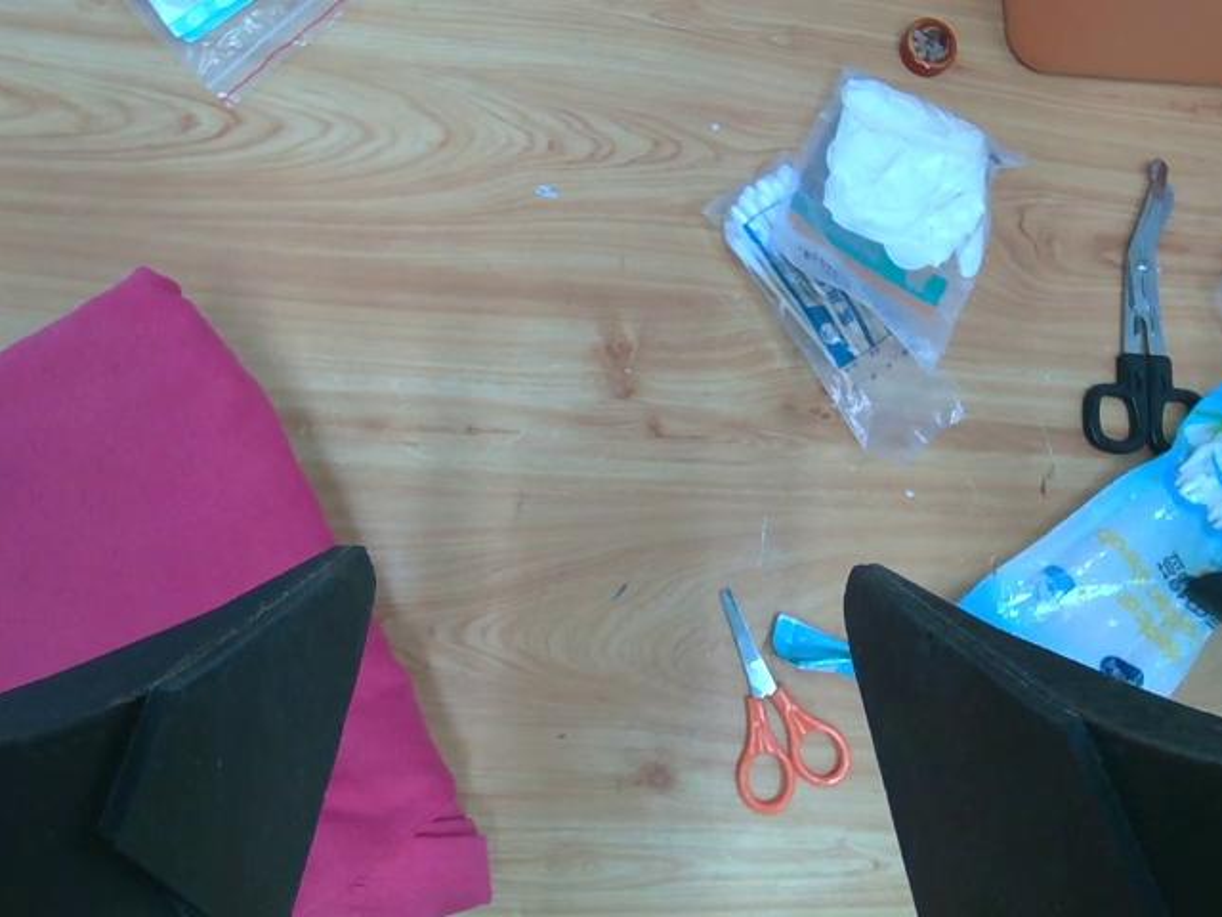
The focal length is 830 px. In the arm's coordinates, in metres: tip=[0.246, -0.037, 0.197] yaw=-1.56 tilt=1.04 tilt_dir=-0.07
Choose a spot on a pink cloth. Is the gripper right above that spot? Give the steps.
Pink cloth: at (39, 501)
Going straight down, the gripper lands at: (543, 585)
Offset right in the picture ≈ -0.164 m
Offset up in the picture ≈ 0.022 m
Picture right, in the arm's axes = (cos(yaw), sin(yaw)) = (cos(-1.56), sin(-1.56)) = (0.011, -1.000)
Picture up, in the arm's axes = (-sin(yaw), cos(yaw)) = (1.000, 0.011)
Move = offset right × picture right + offset up × picture up = -0.164 × (0.011, -1.000) + 0.022 × (1.000, 0.011) = (0.020, 0.164) m
Target = tip + move = (0.246, -0.037) + (0.020, 0.164) = (0.266, 0.127) m
Length of the move = √(0.020² + 0.164²) = 0.165 m
Lined up (within 0.02 m)? 0.165 ≥ 0.02, so no
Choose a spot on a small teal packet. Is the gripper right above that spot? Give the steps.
Small teal packet: at (1215, 507)
Going straight down, the gripper lands at: (543, 585)
Offset right in the picture ≈ 0.295 m
Offset up in the picture ≈ 0.040 m
Picture right, in the arm's axes = (cos(yaw), sin(yaw)) = (cos(-1.56), sin(-1.56)) = (0.011, -1.000)
Picture up, in the arm's axes = (-sin(yaw), cos(yaw)) = (1.000, 0.011)
Move = offset right × picture right + offset up × picture up = 0.295 × (0.011, -1.000) + 0.040 × (1.000, 0.011) = (0.043, -0.295) m
Target = tip + move = (0.246, -0.037) + (0.043, -0.295) = (0.289, -0.332) m
Length of the move = √(0.043² + (-0.295)²) = 0.298 m
Lined up (within 0.02 m)? 0.298 ≥ 0.02, so no
